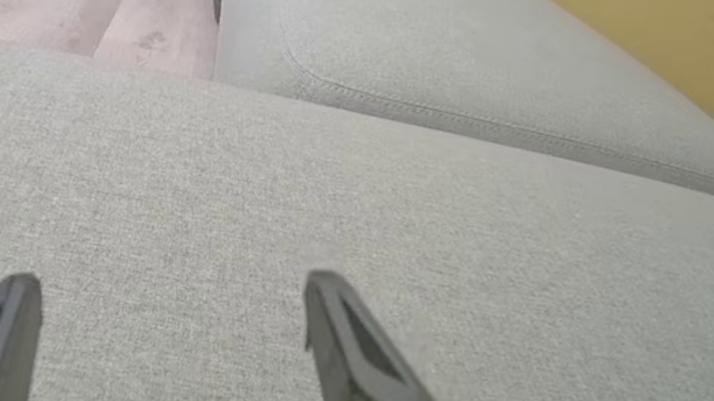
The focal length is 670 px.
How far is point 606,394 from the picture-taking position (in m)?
0.275

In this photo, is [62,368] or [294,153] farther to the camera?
[294,153]

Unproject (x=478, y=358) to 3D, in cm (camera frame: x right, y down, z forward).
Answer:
(4.4, 5.9, 26.6)

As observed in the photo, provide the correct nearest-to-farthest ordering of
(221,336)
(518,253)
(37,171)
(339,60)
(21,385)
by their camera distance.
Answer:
(21,385) → (221,336) → (37,171) → (518,253) → (339,60)

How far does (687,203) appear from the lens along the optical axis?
0.506 meters

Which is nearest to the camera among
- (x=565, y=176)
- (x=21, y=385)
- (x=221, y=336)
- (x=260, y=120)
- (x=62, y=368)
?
(x=21, y=385)

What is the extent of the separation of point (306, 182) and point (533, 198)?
0.140 meters

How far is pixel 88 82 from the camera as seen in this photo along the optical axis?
1.241 feet

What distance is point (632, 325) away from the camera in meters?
0.322

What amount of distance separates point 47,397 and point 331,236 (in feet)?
0.494

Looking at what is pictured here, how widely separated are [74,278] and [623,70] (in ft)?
2.613

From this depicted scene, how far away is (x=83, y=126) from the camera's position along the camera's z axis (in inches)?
12.52

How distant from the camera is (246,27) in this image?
879mm

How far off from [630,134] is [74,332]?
0.654 m

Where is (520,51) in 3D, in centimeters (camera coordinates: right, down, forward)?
(17.1, -16.2, 81.0)

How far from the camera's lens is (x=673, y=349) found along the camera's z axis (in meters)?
0.317

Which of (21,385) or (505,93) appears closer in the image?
(21,385)

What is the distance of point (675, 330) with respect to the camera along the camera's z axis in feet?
1.085

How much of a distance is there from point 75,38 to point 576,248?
1325 millimetres

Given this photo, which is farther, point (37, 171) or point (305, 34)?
point (305, 34)

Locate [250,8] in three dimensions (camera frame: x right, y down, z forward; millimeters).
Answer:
(-147, -268, 937)

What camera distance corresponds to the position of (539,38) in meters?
0.875

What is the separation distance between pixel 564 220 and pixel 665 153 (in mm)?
402
